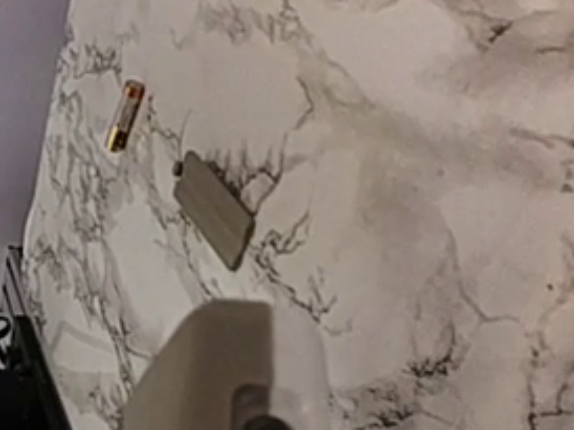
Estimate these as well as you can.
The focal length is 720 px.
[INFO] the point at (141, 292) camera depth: 14.1 inches.
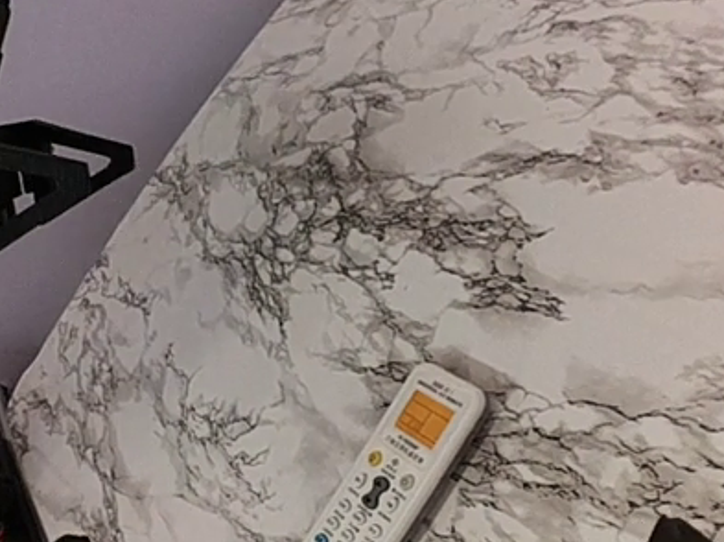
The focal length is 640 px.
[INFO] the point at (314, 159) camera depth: 20.8 inches.
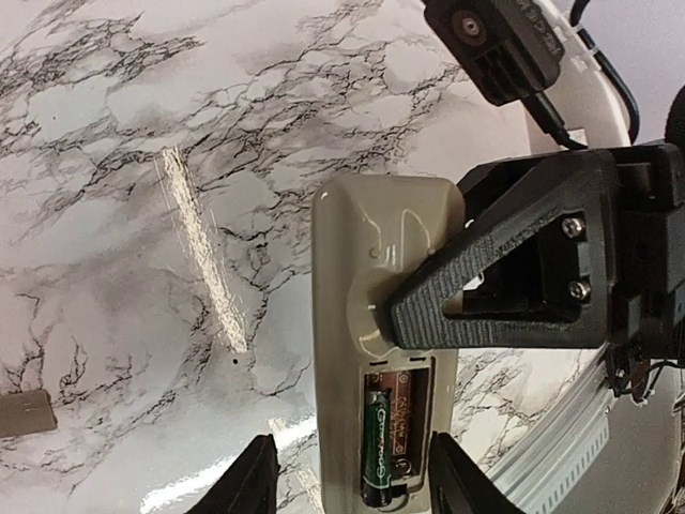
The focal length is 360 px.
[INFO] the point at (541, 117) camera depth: 4.6 inches.
